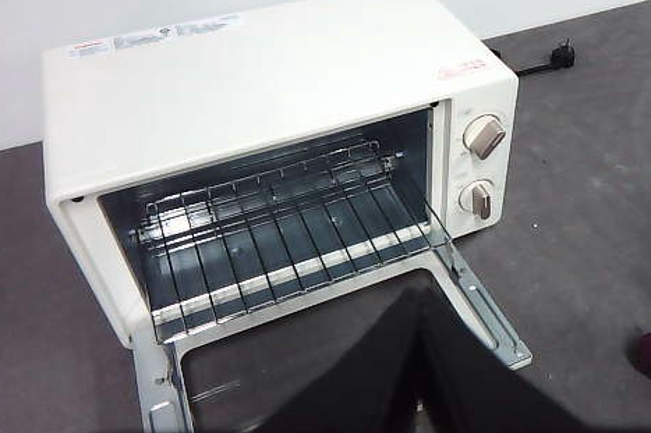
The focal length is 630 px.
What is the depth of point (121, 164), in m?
0.436
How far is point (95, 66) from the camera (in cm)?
53.3
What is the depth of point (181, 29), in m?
0.578
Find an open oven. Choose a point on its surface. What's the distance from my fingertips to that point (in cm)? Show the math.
Where the fingertips would meet: at (422, 333), depth ≈ 12.3 cm
Open oven: at (269, 126), depth ≈ 46.6 cm
Forward = object depth - fingertip depth = 46.6 - 12.3 = 34.3 cm
Right of the fingertips ≈ -11.0 cm
Down from the fingertips ≈ -7.1 cm
Straight-line distance = √(forward² + right² + down²) = √(34.3² + (-11.0)² + (-7.1)²) = 36.7 cm
